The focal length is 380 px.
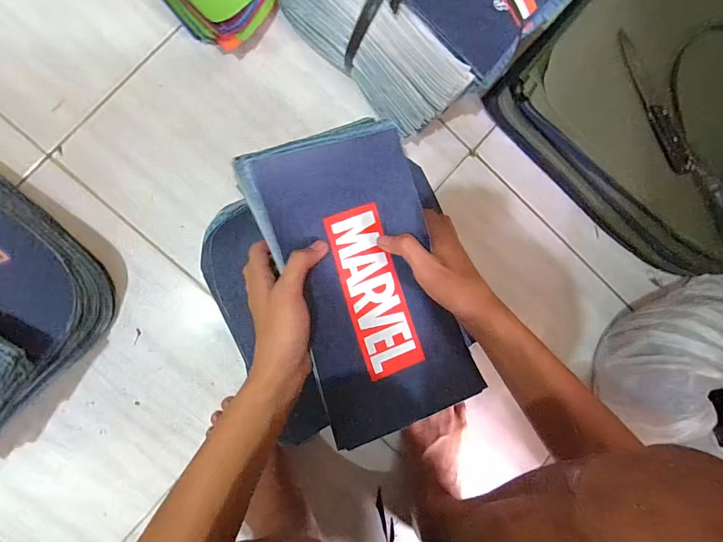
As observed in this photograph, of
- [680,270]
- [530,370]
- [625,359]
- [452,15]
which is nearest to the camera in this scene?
[530,370]

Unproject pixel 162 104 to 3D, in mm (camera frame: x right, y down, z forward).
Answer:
(-260, -216, 493)

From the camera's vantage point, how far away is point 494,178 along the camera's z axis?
1.803ft

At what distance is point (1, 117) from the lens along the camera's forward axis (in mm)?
465

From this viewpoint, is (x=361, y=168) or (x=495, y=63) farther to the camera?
(x=495, y=63)

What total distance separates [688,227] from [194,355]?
694 millimetres

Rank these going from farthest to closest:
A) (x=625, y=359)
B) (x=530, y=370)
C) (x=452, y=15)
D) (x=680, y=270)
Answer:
(x=680, y=270) → (x=625, y=359) → (x=452, y=15) → (x=530, y=370)

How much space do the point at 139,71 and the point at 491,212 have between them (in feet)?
1.673

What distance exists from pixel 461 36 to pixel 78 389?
2.050 ft

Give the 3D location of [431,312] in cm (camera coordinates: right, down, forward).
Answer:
(7.3, 4.3, 39.5)

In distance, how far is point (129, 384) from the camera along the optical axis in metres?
0.492

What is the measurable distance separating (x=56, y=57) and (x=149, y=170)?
0.173 meters

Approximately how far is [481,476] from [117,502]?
489 mm

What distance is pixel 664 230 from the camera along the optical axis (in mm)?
522

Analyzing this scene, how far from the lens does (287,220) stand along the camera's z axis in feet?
1.078

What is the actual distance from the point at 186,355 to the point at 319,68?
0.426 metres

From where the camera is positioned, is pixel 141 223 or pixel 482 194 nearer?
pixel 141 223

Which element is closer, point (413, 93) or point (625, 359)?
point (413, 93)

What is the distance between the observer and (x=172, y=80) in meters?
0.495

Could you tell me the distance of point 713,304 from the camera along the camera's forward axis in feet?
1.532

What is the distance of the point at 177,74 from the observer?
49.4 centimetres

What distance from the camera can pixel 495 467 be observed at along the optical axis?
1.767 ft

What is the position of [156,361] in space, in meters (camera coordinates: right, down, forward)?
(-0.268, 0.118, 0.495)
